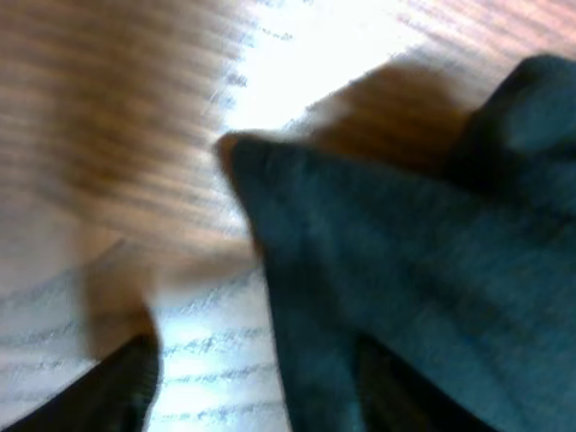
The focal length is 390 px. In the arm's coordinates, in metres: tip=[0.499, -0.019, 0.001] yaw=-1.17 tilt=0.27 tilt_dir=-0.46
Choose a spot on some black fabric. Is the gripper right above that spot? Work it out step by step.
Black fabric: pixel (471, 268)
Going straight down, the gripper lands at: (248, 337)
Offset right in the image ≈ 0.052 m
Offset up in the image ≈ 0.022 m
Image right, in the arm's axes = (cos(yaw), sin(yaw)) = (cos(-1.17), sin(-1.17)) = (0.390, -0.921)
Image up, in the arm's axes = (-sin(yaw), cos(yaw)) = (0.921, 0.390)
Move = offset right · image right + offset up · image up = 0.052 · (0.390, -0.921) + 0.022 · (0.921, 0.390) = (0.041, -0.039) m
New position = tip + move = (0.499, -0.019) + (0.041, -0.039) = (0.540, -0.058) m
Length of the move = √(0.041² + (-0.039)²) = 0.057 m
Lined up (within 0.02 m)? 0.057 ≥ 0.02, so no
